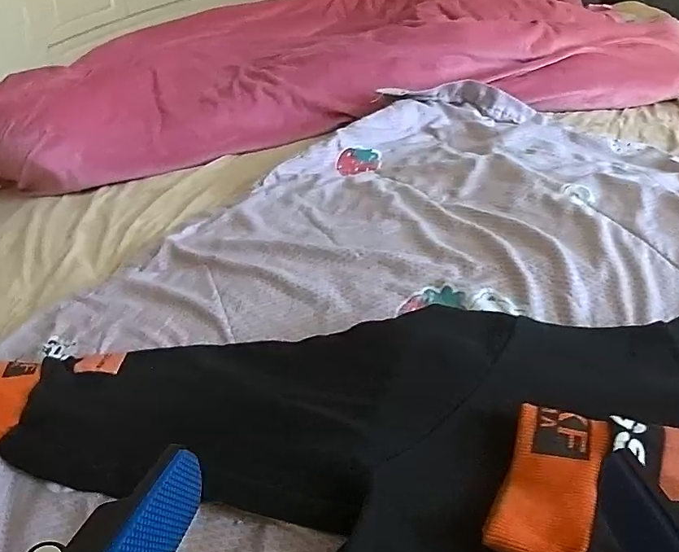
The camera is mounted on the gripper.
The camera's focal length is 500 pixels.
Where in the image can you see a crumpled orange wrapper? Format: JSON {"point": null}
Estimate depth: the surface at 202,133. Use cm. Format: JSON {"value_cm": 73.9}
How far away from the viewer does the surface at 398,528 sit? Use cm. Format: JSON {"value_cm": 20.1}
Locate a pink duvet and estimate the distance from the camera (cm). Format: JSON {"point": [322, 65], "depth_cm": 76.2}
